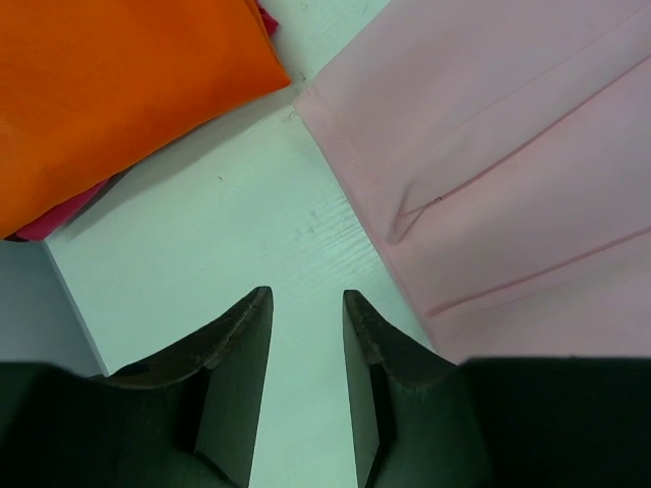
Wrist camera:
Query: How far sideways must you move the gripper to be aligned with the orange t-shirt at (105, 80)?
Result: left by 129 millimeters
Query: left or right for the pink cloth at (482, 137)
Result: right
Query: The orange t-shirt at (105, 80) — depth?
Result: 243 millimeters
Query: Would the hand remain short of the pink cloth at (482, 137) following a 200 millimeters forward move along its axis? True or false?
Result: false
